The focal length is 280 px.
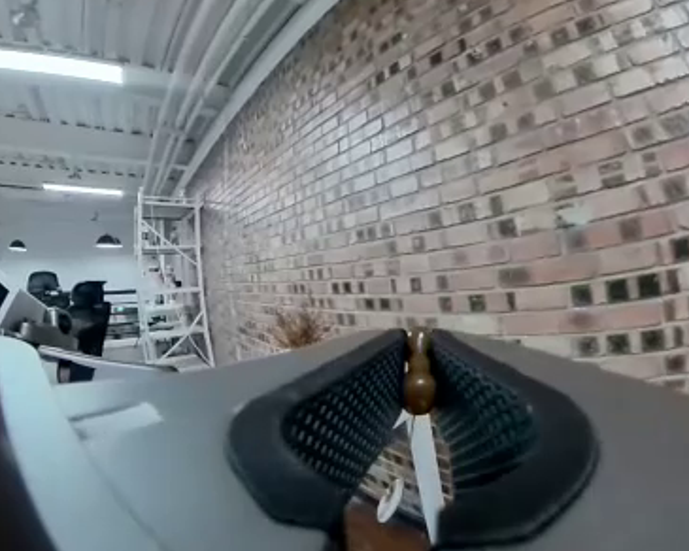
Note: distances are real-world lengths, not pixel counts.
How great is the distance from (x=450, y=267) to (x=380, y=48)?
32.46 inches

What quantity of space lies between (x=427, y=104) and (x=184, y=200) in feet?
9.29

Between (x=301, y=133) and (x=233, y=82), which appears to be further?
(x=233, y=82)

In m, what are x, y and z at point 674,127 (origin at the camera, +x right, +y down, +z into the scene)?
(0.616, -0.239, 0.258)

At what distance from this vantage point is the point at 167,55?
192.6 centimetres

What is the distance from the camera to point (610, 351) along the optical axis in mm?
455

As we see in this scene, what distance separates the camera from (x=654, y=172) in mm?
318

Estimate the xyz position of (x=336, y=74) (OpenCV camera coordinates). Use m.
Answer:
(-0.072, -0.834, 1.028)

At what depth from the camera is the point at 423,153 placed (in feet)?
2.46

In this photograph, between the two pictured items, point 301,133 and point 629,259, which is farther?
point 301,133

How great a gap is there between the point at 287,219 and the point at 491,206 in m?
1.04

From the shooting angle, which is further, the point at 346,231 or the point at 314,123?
the point at 314,123

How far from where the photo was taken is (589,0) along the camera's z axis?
0.29m

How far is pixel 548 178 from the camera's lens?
49.3 cm

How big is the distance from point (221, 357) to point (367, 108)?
2640mm

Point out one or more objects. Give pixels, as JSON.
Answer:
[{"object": "thin spoon", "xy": [420, 446]}]

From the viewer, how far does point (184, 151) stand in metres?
3.55

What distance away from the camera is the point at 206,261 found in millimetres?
2859
